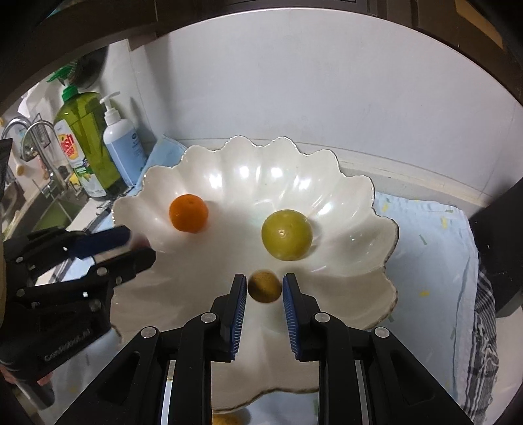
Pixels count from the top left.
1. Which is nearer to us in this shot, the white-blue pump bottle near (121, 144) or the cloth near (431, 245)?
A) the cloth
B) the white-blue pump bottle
A
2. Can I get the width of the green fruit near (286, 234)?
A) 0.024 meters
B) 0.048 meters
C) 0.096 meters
B
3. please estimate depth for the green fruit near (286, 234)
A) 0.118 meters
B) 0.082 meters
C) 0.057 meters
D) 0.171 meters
D
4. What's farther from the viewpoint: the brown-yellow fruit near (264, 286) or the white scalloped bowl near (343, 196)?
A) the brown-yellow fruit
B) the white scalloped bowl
B
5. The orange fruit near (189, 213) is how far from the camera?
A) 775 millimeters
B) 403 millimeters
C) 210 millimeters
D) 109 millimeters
C
